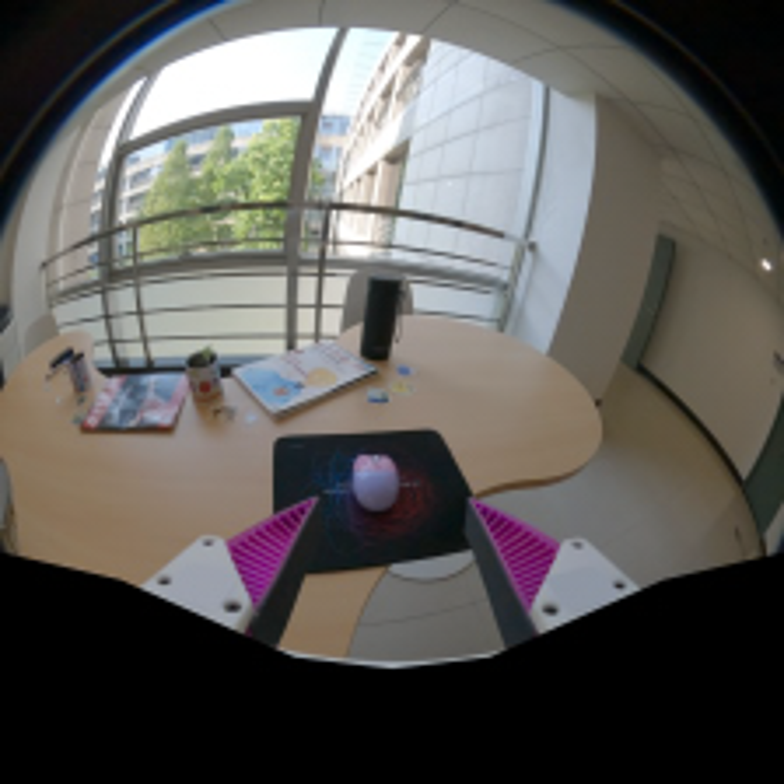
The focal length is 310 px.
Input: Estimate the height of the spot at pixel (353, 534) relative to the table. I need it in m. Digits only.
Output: 0.000
